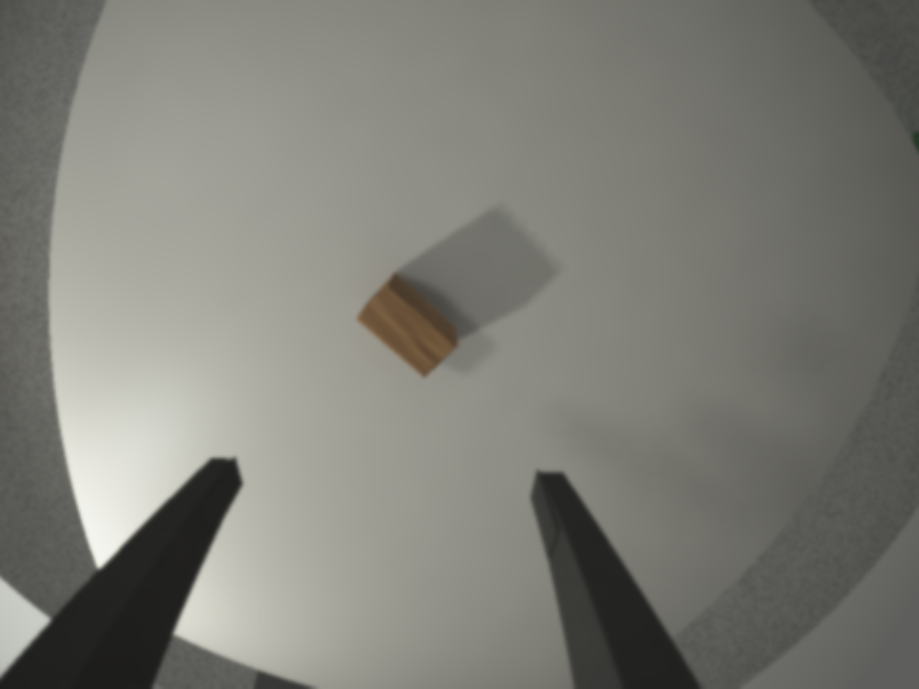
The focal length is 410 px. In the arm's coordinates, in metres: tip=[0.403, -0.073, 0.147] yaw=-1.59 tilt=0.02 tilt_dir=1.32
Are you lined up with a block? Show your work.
Block: pixel (408, 326)
Spot straight below the gripper: (410, 333)
Offset right in the image ~ -0.001 m
Offset up in the image ~ 0.004 m
Image right, in the arm's axes = (cos(yaw), sin(yaw)) = (cos(-1.59), sin(-1.59)) = (-0.019, -1.000)
Image up, in the arm's axes = (-sin(yaw), cos(yaw)) = (1.000, -0.019)
Move = offset right * image right + offset up * image up = -0.001 * (-0.019, -1.000) + 0.004 * (1.000, -0.019) = (0.004, 0.001) m
Target = tip + move = (0.403, -0.073) + (0.004, 0.001) = (0.407, -0.072) m
Length of the move = sqrt(0.004**2 + 0.001**2) = 0.004 m
Lined up (within 0.02 m)? 0.004 < 0.02, so yes
